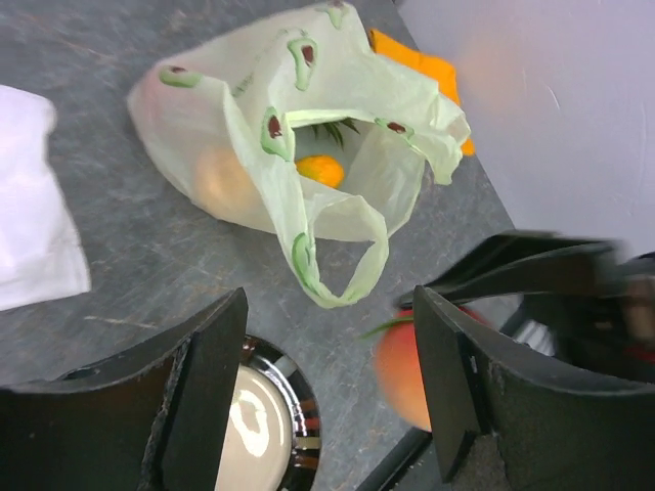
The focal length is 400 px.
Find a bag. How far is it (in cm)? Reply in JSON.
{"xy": [221, 112], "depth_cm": 38.9}
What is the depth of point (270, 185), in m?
0.311
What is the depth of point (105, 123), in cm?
45.3
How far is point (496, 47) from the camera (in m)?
0.770
